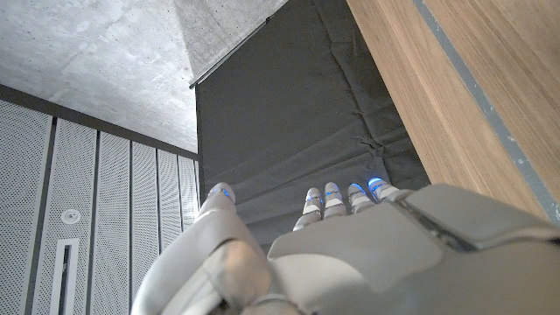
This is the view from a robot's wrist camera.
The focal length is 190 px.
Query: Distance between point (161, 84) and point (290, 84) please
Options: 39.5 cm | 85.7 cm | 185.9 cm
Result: 85.7 cm
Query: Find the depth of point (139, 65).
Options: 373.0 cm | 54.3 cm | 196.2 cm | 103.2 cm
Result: 103.2 cm
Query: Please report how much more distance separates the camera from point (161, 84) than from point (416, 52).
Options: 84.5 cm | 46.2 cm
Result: 84.5 cm
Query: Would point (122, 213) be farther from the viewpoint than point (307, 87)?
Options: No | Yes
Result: Yes
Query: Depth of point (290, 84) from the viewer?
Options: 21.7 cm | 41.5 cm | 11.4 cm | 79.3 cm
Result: 79.3 cm
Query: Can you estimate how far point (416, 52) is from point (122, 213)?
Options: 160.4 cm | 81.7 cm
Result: 160.4 cm
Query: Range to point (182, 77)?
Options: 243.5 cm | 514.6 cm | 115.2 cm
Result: 115.2 cm
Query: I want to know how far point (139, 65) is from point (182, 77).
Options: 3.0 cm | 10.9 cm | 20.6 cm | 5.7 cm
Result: 20.6 cm
